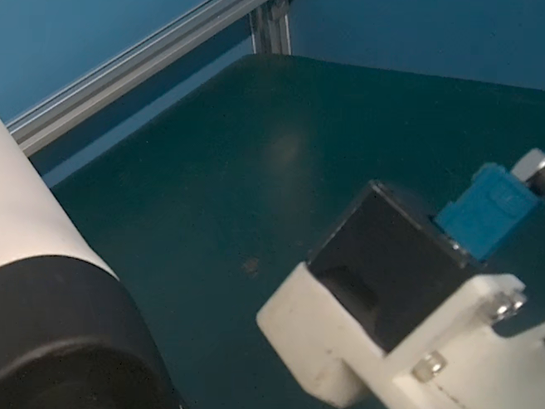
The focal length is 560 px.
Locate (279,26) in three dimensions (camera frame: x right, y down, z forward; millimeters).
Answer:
(-2, -189, 695)

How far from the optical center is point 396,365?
5.19 inches

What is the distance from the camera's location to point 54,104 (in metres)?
0.505

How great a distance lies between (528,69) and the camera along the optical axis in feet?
1.850

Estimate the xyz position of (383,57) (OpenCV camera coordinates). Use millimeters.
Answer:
(102, -137, 646)

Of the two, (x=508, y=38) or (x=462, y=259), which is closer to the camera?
(x=462, y=259)

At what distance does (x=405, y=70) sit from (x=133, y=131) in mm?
280

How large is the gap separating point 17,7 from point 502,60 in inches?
17.03

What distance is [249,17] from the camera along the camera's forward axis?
2.216 feet

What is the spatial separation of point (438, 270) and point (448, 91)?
1.492 ft

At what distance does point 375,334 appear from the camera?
134mm

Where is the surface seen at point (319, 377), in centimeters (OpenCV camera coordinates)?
(1.0, 4.0, 14.0)

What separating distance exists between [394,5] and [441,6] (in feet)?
0.151

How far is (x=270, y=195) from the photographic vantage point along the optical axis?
1.567 ft

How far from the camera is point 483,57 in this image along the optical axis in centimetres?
58.4

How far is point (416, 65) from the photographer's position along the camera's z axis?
626 mm

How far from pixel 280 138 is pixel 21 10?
0.867ft

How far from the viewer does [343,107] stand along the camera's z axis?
569mm

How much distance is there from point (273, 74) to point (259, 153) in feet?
0.469
